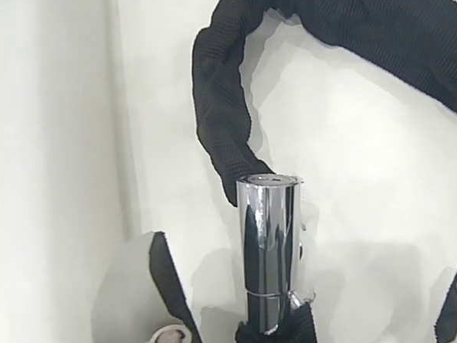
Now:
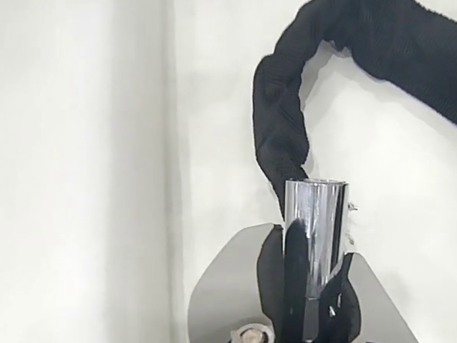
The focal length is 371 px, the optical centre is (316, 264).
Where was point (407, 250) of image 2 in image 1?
[367, 223]
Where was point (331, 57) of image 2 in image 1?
[279, 25]
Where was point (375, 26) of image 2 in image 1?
out of view
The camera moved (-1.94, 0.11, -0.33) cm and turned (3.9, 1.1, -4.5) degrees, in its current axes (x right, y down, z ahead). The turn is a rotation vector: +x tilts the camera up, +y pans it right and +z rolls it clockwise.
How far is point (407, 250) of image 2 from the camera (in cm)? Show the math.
Match in image 1: (367, 223)
Lens distortion: small
Corrected for the turn = (367, 223) rotated by (-3.9, -1.1, 4.5) degrees = (362, 252)
Shift in x = 362 - 407 = -45 px
Pixels from centre = 362 - 316 = 46 px
Depth = (focal length * move right - pixels from centre * move ahead) / shift = (371 * (-1.94) - 46 * (-0.33)) / (-45) = (-719.74 - (-15.18)) / (-45) = -704.56 / (-45) = 15.7 cm
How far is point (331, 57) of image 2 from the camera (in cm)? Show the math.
Match in image 1: (279, 25)
Lens distortion: too large to triangulate
Estimated depth: about 18.1 cm
